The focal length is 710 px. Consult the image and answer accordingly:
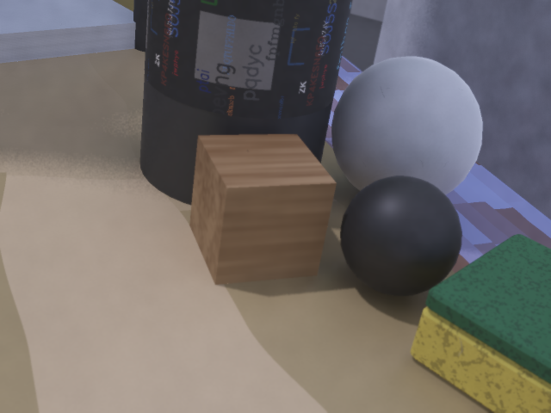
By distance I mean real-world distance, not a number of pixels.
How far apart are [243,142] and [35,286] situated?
0.082m

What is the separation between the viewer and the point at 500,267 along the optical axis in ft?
0.711

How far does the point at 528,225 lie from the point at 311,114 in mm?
109

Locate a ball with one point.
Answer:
(400, 236)

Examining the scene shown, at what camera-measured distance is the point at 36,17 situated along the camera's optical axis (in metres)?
0.394

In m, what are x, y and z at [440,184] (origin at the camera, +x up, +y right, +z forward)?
(0.008, 0.063, 0.269)

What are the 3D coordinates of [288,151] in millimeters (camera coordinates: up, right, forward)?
(19, 5, 241)

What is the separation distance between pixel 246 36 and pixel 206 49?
0.015m

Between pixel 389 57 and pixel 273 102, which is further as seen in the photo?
pixel 389 57

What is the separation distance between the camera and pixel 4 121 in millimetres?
312

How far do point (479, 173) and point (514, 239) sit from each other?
11.1 centimetres

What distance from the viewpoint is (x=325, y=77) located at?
26.0 cm

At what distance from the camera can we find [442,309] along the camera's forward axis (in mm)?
199

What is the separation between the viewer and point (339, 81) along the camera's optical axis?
0.425 metres

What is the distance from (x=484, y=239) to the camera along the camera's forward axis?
0.285 m

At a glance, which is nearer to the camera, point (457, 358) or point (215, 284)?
point (457, 358)

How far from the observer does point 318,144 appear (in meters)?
0.280
